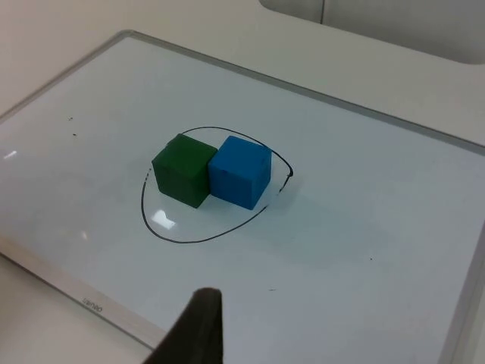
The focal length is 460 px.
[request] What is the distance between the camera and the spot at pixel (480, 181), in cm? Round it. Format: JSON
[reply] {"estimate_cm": 52}
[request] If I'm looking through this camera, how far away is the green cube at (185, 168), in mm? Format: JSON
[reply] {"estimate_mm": 458}
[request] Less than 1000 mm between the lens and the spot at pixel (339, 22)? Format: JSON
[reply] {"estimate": true}
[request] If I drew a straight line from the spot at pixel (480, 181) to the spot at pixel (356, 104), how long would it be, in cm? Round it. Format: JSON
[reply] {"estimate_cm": 18}
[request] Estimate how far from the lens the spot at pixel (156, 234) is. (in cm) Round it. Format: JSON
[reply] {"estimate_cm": 47}
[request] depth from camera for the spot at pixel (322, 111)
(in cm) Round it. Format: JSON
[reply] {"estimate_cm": 60}
